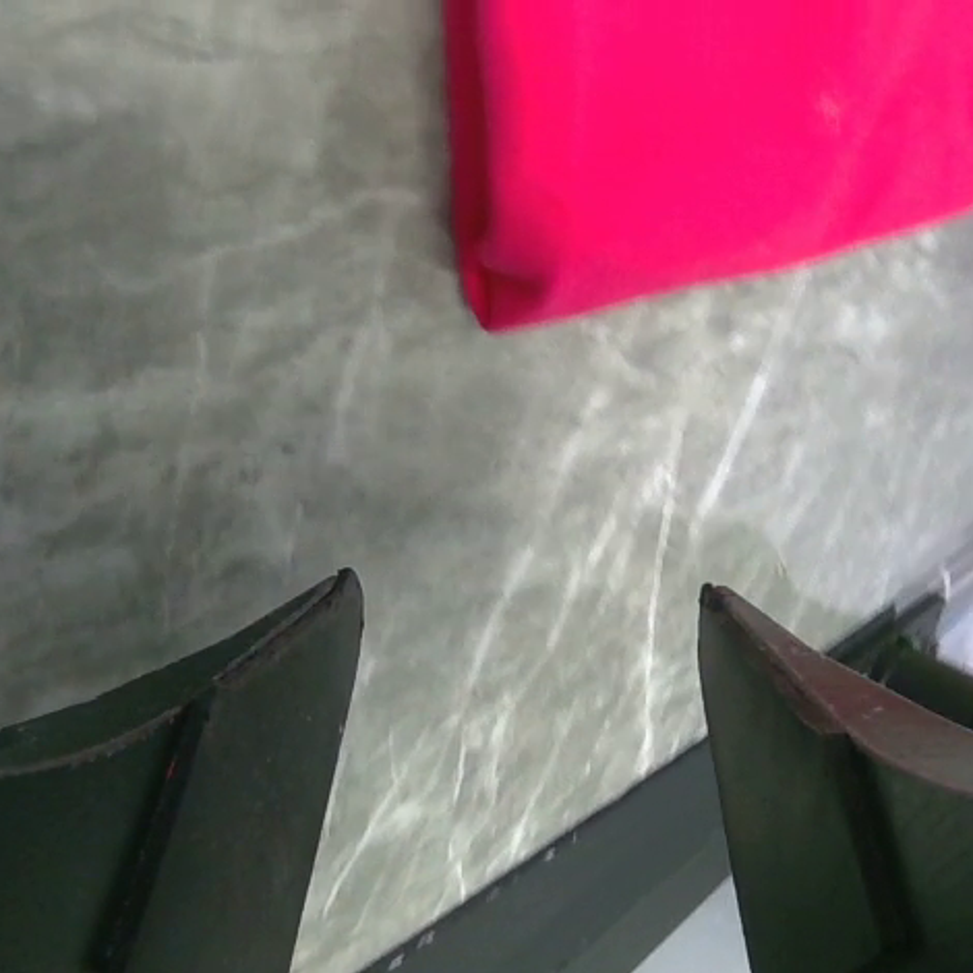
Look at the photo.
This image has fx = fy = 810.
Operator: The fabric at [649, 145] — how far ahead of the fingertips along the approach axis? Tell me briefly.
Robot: Around 7.1 cm to go.
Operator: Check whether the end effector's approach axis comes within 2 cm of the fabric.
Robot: no
